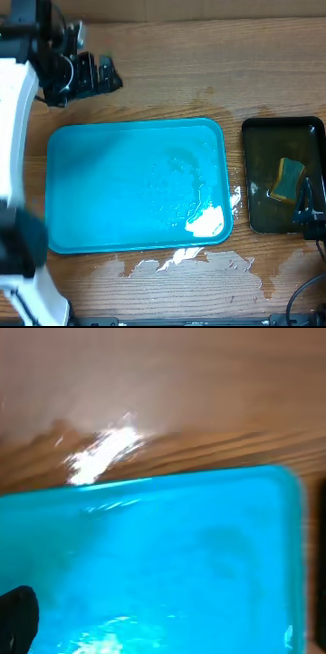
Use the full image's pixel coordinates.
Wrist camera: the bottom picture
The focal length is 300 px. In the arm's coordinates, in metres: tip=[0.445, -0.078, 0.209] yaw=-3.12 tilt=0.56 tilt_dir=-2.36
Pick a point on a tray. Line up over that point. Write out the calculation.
Tray: pixel (117, 559)
Going straight down, the gripper lands at: (90, 513)
Offset right in the picture ~ 0.026 m
Offset up in the picture ~ -0.050 m
Picture right, in the arm's axes = (cos(yaw), sin(yaw)) = (cos(-3.12), sin(-3.12)) = (-1.000, -0.022)
Picture up, in the arm's axes = (-sin(yaw), cos(yaw)) = (0.022, -1.000)
Move = offset right * picture right + offset up * picture up = 0.026 * (-1.000, -0.022) + (-0.050) * (0.022, -1.000) = (-0.027, 0.049) m
Goal = tip + move = (0.445, -0.078) + (-0.027, 0.049) = (0.418, -0.029) m
Distance to move = sqrt((-0.027)**2 + 0.049**2) = 0.056 m
Lined up already (within 0.02 m)? 0.056 >= 0.02, so no
